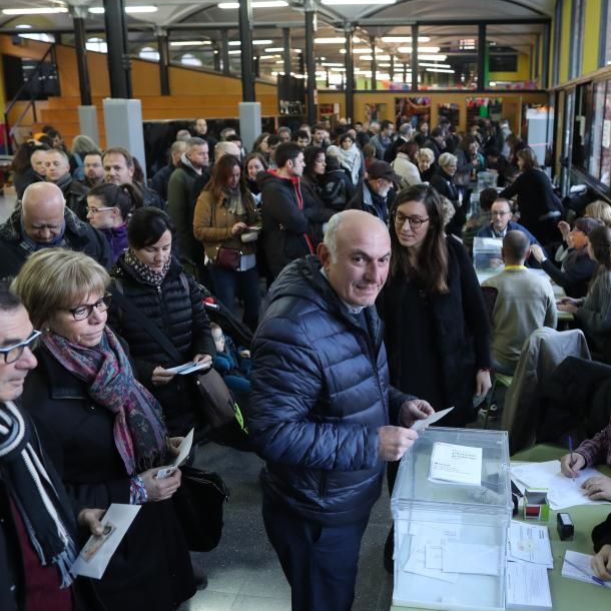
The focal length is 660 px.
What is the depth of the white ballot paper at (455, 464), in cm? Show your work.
Edges: (430, 464), (482, 464)
Physical size ≈ 15.9 cm
Size in pixels = 482 - 430 = 52 px
Depth = focal length · physical size / size in pixels = 660 · 15.9 / 52 = 201.8 cm
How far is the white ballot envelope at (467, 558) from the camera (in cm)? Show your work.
Edges: (442, 557), (500, 562)
Physical size ≈ 16.7 cm
Size in pixels = √((500 - 442)² + (562 - 557)²) = 58 px
Depth = focal length · physical size / size in pixels = 660 · 16.7 / 58 = 190.0 cm
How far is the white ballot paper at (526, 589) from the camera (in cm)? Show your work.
Edges: (528, 562), (528, 610)
Physical size ≈ 13.9 cm
Size in pixels = 610 - 562 = 48 px
Depth = focal length · physical size / size in pixels = 660 · 13.9 / 48 = 191.1 cm
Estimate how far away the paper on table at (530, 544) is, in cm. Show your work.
Edges: (511, 520), (552, 568)
Physical size ≈ 19.7 cm
Size in pixels = √((552 - 511)² + (568 - 520)²) = 63 px
Depth = focal length · physical size / size in pixels = 660 · 19.7 / 63 = 206.4 cm
